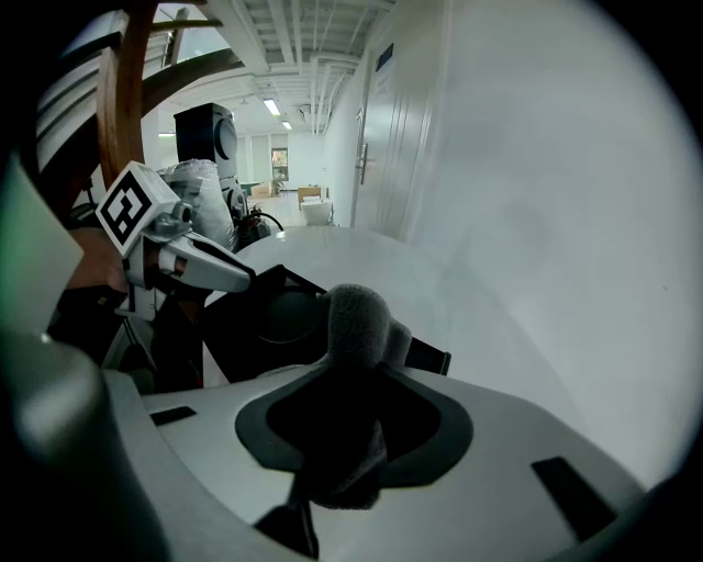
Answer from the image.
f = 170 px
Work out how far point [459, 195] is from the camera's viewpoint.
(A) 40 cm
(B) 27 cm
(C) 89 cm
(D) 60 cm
(A)
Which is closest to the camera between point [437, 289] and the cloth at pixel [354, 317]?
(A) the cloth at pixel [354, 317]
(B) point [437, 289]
(A)
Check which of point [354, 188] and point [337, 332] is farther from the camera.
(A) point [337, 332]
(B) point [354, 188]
(B)
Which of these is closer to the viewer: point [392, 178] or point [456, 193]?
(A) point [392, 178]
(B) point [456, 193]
(B)
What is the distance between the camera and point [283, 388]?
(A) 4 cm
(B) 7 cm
(B)
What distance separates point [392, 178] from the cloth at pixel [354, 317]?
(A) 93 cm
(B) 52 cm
(A)
